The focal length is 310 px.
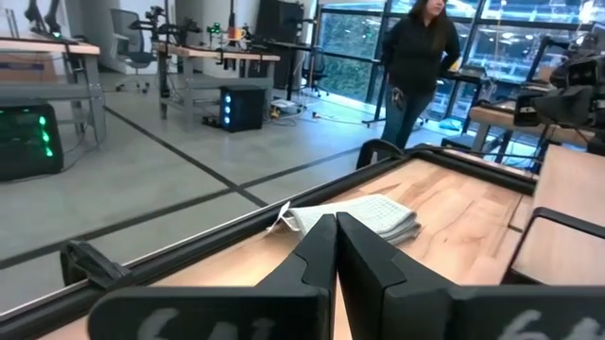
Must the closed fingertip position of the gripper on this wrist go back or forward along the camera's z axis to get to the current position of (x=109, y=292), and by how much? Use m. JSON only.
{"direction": "forward", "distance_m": 0.167}

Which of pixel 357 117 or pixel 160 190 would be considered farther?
pixel 357 117

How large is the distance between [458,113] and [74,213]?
451.9 centimetres

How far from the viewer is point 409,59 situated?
84.22 inches

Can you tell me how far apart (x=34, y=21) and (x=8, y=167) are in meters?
1.202

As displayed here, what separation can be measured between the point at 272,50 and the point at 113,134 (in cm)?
214.8

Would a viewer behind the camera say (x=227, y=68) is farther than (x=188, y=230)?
Yes

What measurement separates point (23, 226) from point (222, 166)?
1.355 metres

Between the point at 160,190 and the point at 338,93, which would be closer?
the point at 160,190

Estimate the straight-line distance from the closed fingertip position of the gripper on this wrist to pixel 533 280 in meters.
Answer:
0.120

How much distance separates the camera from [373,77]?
4.832m

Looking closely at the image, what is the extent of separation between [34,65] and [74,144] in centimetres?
67.9

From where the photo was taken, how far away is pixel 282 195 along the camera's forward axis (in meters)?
2.347

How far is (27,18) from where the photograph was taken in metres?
2.331

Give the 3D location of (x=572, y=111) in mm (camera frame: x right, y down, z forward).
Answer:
(423, -97, 481)

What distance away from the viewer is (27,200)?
1.868 metres

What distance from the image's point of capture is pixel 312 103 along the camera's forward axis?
5330 millimetres

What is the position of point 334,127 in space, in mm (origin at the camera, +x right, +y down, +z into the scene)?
(401, -649, 4314)

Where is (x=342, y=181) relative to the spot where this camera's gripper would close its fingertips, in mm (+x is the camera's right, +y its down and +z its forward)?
(58, -3, 458)

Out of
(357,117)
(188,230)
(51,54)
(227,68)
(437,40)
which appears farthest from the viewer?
(357,117)

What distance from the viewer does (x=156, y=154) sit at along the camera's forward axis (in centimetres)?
276.2

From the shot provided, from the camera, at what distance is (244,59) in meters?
3.514

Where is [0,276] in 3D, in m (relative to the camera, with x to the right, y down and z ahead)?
(-1.326, 0.449, 1.322)

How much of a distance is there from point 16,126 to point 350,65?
4.254m

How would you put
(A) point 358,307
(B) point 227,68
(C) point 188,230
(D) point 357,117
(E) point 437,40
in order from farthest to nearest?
(D) point 357,117 > (B) point 227,68 > (E) point 437,40 > (C) point 188,230 > (A) point 358,307

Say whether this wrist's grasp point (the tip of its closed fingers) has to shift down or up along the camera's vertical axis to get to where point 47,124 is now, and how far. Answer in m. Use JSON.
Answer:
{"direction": "up", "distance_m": 0.367}

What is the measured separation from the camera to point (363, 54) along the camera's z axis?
4815 millimetres
